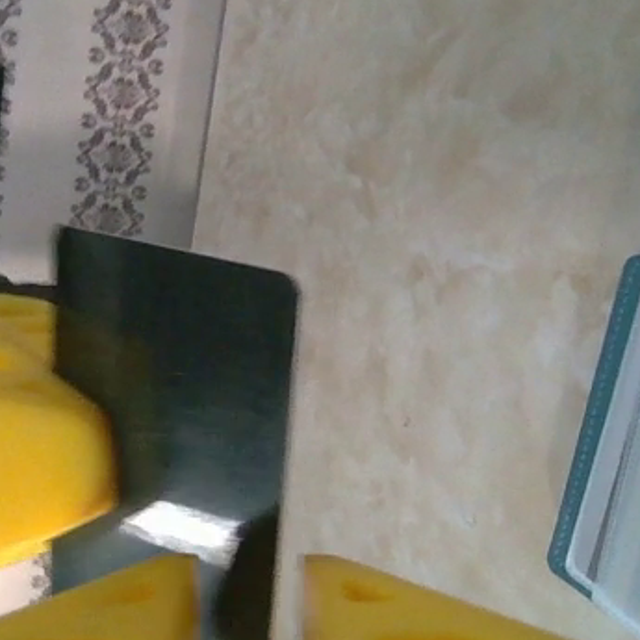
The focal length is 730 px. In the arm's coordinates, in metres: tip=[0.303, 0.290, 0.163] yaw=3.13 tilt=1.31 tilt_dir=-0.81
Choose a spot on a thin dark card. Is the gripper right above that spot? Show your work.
Thin dark card: at (182, 401)
Where the gripper would land: (250, 591)
Gap right in the image ≈ 0.003 m
Gap up in the image ≈ 0.024 m
Image right, in the arm's axes = (cos(yaw), sin(yaw)) = (cos(3.13), sin(3.13)) = (-1.000, 0.012)
Image up, in the arm's axes = (-sin(yaw), cos(yaw)) = (-0.012, -1.000)
Move = gap right × image right + gap up × image up = 0.003 × (-1.000, 0.012) + 0.024 × (-0.012, -1.000) = (-0.003, -0.024) m
Goal = tip + move = (0.303, 0.290) + (-0.003, -0.024) = (0.300, 0.266) m
Distance to move = √((-0.003)² + (-0.024)²) = 0.024 m
Lined up (within 0.02 m)? 0.024 ≥ 0.02, so no
